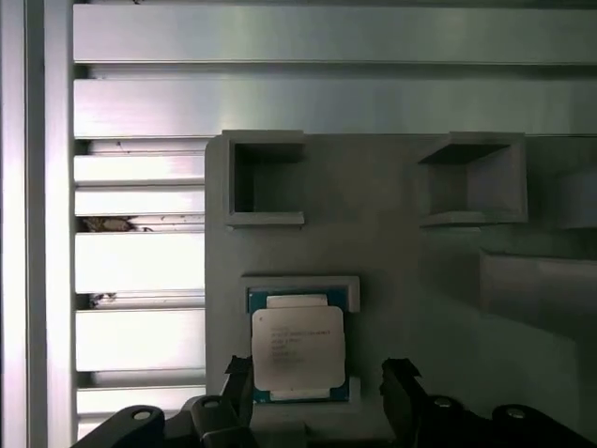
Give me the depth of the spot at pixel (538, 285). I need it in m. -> 0.151 metres
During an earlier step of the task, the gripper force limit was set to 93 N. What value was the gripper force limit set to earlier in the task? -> The gripper force limit was set to 93 N.
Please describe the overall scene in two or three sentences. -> A computer processor with a silver metal lid sits in a grey holder, with black gripper fingers visible at the bottom edge of the image. The grey fixture has several raised, bracket-like walls and rests on a surface of slotted metal profiles. Bright light reflects from the metal on the left, while the right side is darker.
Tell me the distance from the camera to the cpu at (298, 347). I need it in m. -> 0.172 metres
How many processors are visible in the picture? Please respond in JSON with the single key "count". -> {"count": 1}
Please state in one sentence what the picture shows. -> The picture shows a robotic gripper positioned around a computer chip held in a grey fixture on a slotted metal surface.
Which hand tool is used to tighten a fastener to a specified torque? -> A torque wrench.
